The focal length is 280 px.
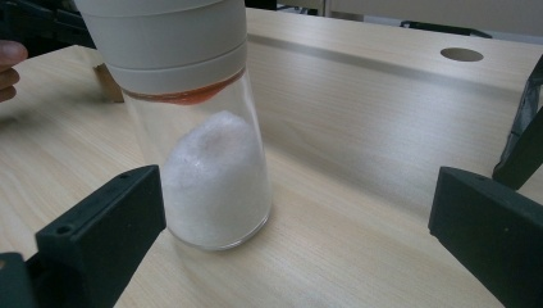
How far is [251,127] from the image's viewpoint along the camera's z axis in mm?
119

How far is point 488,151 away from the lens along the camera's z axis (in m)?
0.195

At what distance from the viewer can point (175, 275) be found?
13.8 cm

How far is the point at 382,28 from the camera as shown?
0.410 metres

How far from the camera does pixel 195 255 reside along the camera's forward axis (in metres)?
0.146

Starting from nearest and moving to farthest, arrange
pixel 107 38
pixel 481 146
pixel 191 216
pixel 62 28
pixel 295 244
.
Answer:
pixel 107 38
pixel 191 216
pixel 295 244
pixel 481 146
pixel 62 28

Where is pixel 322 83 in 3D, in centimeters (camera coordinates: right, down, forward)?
(5.4, -7.4, 28.9)

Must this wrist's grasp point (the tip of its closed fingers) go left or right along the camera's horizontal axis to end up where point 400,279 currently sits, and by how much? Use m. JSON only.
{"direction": "right", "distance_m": 0.052}

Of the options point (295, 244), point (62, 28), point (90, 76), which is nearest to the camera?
point (295, 244)

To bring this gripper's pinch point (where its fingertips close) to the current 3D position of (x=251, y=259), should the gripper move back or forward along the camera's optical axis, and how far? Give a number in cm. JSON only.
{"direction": "forward", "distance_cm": 3.0}

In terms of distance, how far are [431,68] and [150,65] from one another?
310 millimetres

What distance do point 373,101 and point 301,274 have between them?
178 mm

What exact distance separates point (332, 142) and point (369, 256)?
9.4cm

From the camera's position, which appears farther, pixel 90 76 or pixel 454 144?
pixel 90 76

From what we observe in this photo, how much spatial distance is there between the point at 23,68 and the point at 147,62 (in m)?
0.412

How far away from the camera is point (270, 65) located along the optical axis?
32.9 cm

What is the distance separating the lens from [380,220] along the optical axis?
0.512 feet

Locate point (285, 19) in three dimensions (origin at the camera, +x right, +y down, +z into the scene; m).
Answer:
(0.023, -0.226, 0.469)

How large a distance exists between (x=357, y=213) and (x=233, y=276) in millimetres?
77

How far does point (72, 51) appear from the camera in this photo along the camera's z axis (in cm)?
40.5

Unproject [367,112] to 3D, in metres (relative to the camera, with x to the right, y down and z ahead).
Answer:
(0.083, -0.036, 0.241)

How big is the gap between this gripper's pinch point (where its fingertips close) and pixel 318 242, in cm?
5.6

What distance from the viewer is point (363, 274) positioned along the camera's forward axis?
0.438ft

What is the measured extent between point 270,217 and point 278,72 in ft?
0.659

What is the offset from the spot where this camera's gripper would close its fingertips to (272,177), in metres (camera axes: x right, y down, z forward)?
(-0.008, 0.009, 0.074)

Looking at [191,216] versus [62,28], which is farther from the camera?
[62,28]

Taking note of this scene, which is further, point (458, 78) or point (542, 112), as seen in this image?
point (458, 78)
